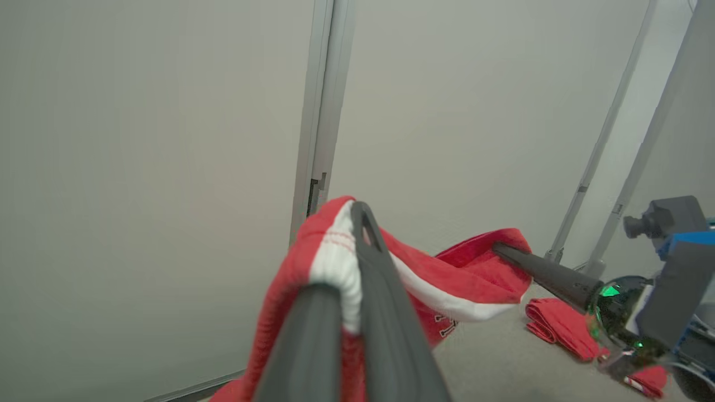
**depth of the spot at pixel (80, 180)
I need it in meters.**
Its depth is about 0.297 meters.

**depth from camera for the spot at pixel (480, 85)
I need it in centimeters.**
Looks like 52.3 centimeters.

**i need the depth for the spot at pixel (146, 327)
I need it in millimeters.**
It's about 388 millimeters away.

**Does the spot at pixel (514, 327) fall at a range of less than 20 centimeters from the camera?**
nope

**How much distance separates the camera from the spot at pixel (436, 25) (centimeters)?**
It's roughly 43.8 centimeters from the lens.

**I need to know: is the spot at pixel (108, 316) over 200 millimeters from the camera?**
yep

